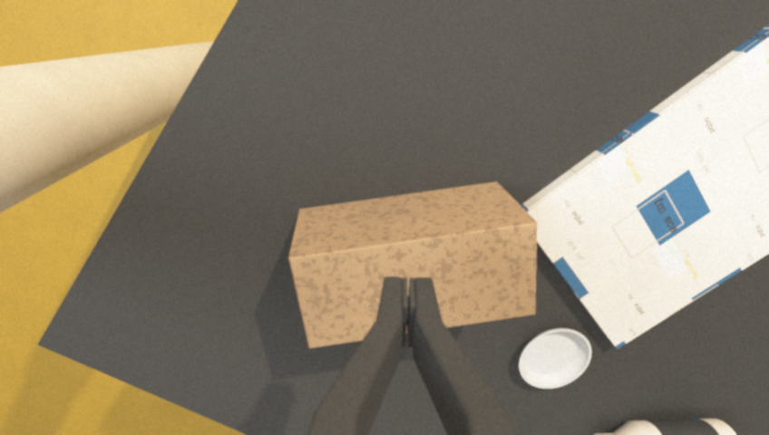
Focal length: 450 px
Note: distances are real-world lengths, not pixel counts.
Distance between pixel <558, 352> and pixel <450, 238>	18.9 centimeters
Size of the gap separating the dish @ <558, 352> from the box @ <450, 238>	7.2 centimeters
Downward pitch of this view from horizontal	67°
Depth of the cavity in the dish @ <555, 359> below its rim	0.7 centimeters
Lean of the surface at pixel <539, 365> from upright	90°
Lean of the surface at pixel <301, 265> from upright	90°
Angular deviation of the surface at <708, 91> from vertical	90°
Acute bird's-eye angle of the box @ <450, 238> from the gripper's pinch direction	7°
